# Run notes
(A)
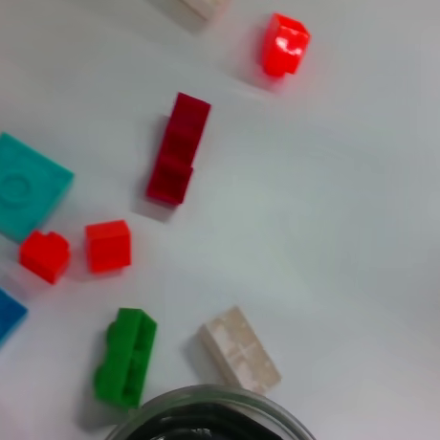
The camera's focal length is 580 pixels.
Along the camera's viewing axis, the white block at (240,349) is 22 centimetres out.
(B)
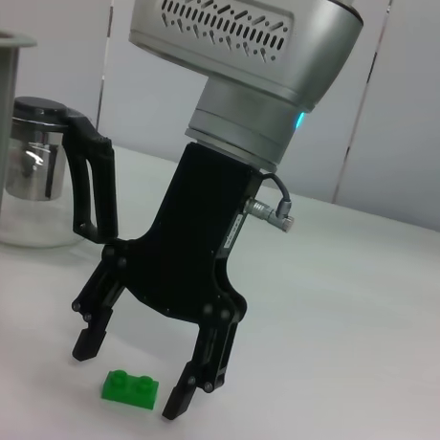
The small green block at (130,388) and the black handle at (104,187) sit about 19 centimetres from each other.
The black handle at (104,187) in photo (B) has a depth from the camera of 49 centimetres.
